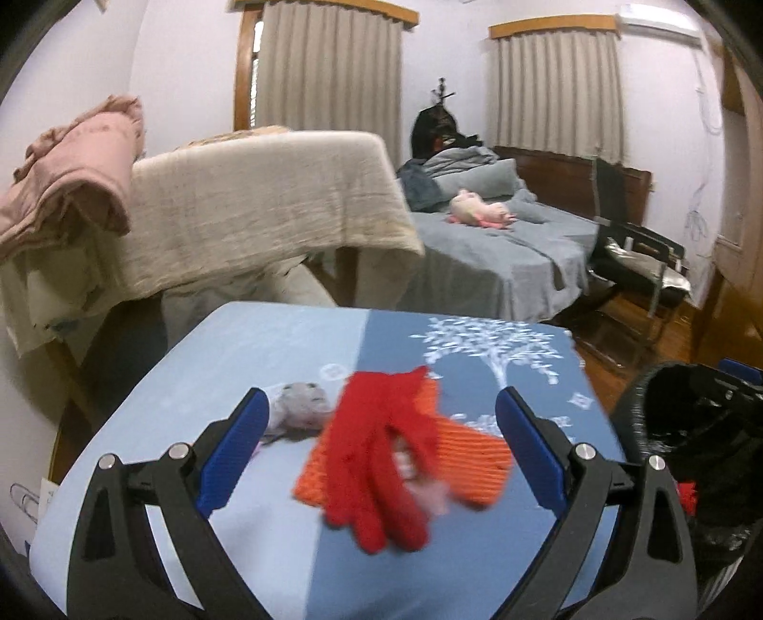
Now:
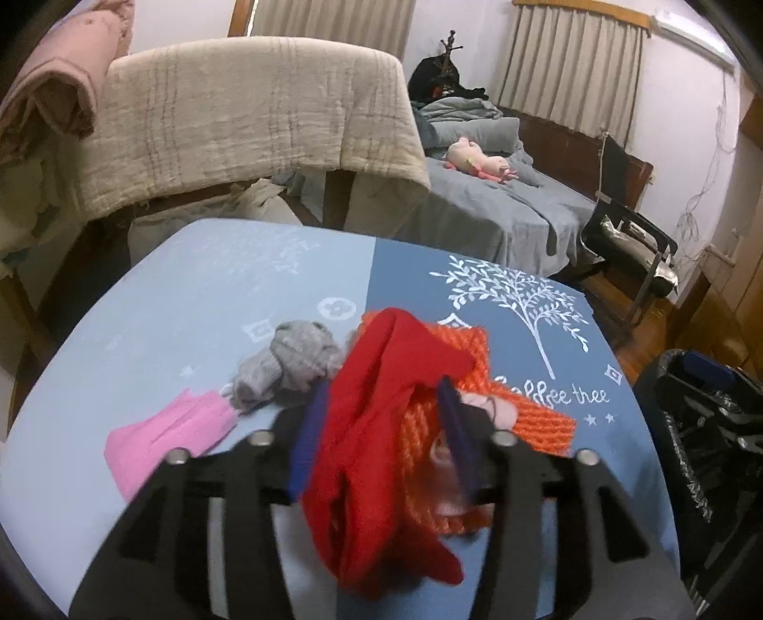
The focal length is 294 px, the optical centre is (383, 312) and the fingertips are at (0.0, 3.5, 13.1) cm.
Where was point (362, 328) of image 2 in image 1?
[345, 385]
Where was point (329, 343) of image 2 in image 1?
[318, 396]
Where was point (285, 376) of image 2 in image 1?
[288, 417]
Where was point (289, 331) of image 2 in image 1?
[291, 389]
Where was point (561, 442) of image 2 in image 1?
[501, 460]
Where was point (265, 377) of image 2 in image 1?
[275, 419]
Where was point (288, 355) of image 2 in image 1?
[290, 404]
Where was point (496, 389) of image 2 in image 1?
[444, 423]
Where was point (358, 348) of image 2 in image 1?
[343, 400]
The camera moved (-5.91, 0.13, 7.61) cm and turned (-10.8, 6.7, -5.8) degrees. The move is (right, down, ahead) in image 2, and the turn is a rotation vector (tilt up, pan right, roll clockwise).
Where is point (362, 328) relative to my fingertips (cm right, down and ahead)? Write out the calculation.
Same point in image 1: (345, 385)
Lens distortion: small
Corrected for the turn = (345, 385) rotated by (10.8, -6.7, 5.8) degrees = (306, 323)
Disparity in x = 306 - 362 = -56 px
Pixels from centre = 306 - 383 = -77 px
Depth = (focal length · move right - pixels from centre · move ahead) / disparity = (294 · (-5.91) - (-77) · 7.61) / (-56) = (-1737.54 - (-585.97)) / (-56) = -1151.57 / (-56) = 20.6 cm
Right of the camera = (x - centre x) · depth / focal length = (362 - 383) · 20.6 / 294 = -1.5 cm
Down from the camera = (y - centre y) · depth / focal length = (328 - 312) · 20.6 / 294 = 1.1 cm
Offset = (right, down, depth) - fingertips = (-1.5, 1.1, 20.6) - (0.0, 3.5, 13.1) = (-1.5, -2.4, 7.5) cm
Between the fingers? no
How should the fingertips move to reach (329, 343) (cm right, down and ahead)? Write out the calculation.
Same point in image 1: (318, 396)
Lens distortion: too large to triangulate
Depth ≈ 16.9 cm
Right of the camera = (x - centre x) · depth / focal length = (329 - 383) · 16.9 / 294 = -3.1 cm
Down from the camera = (y - centre y) · depth / focal length = (343 - 312) · 16.9 / 294 = 1.8 cm
Offset = (right, down, depth) - fingertips = (-3.1, 1.8, 16.9) - (0.0, 3.5, 13.1) = (-3.1, -1.7, 3.8) cm
Between the fingers? no
